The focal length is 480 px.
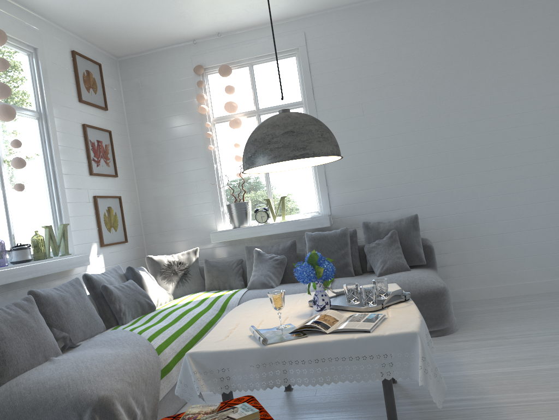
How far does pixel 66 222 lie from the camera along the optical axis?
4.90m

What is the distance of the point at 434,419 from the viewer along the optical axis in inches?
111

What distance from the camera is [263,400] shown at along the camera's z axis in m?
3.51

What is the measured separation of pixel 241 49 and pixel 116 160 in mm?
2097

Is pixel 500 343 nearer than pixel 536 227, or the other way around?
pixel 500 343

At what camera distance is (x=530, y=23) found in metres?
5.46

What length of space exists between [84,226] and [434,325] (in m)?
3.71

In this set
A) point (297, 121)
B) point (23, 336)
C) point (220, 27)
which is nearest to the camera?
point (297, 121)

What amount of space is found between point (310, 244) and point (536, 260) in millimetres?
2600

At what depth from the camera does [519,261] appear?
557cm

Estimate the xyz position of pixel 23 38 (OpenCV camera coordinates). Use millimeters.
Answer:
(-2462, -1733, 4649)

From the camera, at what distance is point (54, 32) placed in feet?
17.0

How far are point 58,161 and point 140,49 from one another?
83.6 inches

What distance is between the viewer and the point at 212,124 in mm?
6265

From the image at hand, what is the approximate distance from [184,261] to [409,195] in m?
2.81

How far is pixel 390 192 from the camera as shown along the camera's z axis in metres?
5.82

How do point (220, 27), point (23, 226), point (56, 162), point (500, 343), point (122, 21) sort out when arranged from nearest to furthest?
point (500, 343)
point (23, 226)
point (56, 162)
point (122, 21)
point (220, 27)

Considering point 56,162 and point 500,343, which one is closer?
point 500,343

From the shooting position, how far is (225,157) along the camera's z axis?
628 cm

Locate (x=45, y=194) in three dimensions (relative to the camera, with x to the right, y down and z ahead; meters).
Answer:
(-2.30, -0.23, 4.76)

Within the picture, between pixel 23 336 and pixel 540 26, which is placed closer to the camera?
pixel 23 336

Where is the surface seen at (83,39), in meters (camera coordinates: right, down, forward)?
(-2.30, -2.10, 5.67)

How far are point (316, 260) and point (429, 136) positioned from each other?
139 inches
